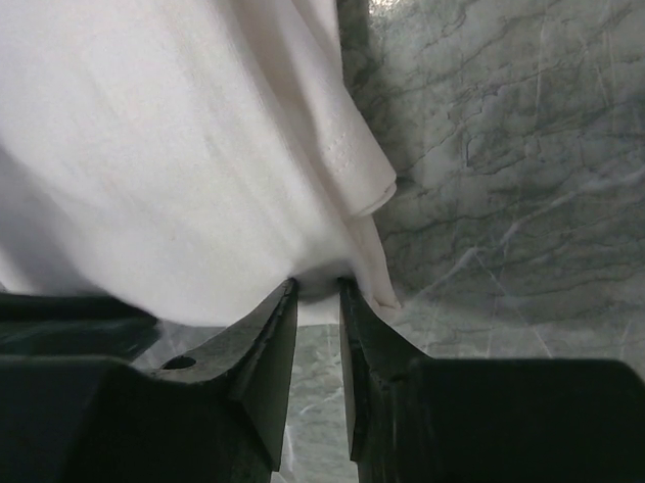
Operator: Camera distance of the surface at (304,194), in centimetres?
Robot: 12
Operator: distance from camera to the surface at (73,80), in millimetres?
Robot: 128
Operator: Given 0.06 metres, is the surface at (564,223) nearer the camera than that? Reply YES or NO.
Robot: NO
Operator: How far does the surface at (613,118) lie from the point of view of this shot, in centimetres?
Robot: 9
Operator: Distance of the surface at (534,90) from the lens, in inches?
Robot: 4
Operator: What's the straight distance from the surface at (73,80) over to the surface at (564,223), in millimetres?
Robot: 154
